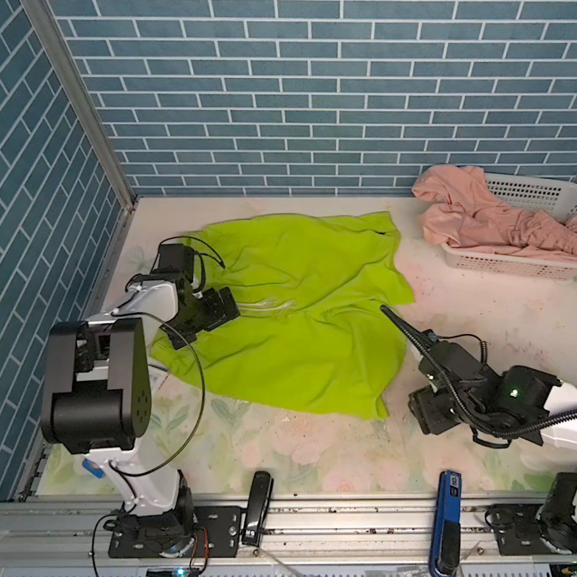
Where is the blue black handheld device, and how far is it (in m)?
(444, 560), 0.686 m
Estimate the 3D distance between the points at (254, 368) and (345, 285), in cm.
26.0
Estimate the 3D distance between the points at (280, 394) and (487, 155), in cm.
76.5
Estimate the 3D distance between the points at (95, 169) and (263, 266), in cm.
48.2
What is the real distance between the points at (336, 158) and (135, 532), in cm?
86.5
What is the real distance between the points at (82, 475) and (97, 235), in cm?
55.2
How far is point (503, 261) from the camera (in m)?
1.016
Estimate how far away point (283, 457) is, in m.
0.831
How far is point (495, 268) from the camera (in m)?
1.040
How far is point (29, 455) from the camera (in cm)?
87.6
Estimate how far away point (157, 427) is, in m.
0.867
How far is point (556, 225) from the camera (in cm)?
108.6
